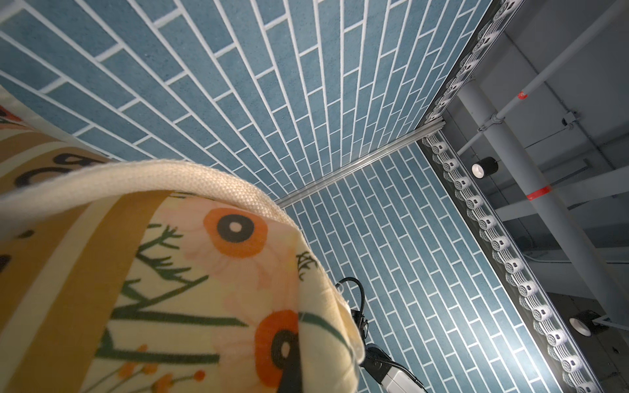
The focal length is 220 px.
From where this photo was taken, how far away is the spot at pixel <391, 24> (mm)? About 387 mm
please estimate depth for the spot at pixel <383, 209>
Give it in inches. About 33.5 in
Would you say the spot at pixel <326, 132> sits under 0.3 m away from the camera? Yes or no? No
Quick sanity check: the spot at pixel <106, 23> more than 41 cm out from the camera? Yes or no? No
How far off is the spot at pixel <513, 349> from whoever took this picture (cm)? About 71.0 cm
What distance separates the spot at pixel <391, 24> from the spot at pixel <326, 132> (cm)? About 26.2 cm
